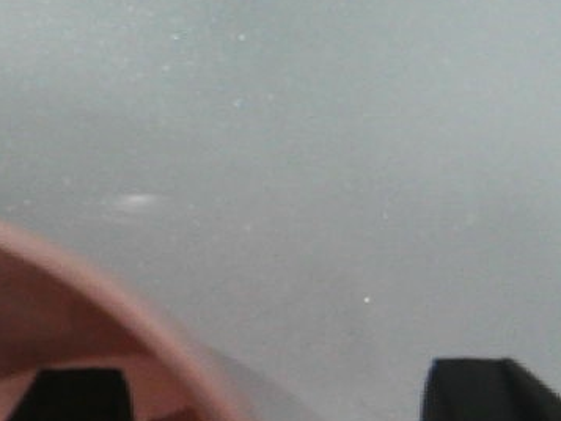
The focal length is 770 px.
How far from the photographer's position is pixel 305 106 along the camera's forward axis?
0.503ft

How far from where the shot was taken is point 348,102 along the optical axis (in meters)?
0.15

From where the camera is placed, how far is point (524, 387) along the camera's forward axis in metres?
0.10

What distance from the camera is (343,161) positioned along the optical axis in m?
0.15

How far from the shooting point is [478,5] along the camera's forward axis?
5.84 inches

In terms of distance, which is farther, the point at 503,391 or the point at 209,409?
the point at 209,409

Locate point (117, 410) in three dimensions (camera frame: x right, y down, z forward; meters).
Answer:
(-0.021, 0.026, 0.098)

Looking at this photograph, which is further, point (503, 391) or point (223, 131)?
point (223, 131)

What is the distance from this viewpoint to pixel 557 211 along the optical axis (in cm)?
14.6

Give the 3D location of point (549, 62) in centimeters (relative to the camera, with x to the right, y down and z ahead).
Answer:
(5.1, -2.8, 14.6)

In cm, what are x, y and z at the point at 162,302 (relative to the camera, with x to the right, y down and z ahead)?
(-2.4, 1.9, 15.5)

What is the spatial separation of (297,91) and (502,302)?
0.06 meters

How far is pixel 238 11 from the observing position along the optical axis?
0.15 m

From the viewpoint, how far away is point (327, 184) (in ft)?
0.50

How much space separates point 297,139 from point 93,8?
0.166 feet

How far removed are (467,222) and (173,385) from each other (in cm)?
6.5

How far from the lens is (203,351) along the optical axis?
15.3 centimetres

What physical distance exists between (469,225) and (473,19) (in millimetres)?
39

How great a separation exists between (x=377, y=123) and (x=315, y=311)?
0.04 meters
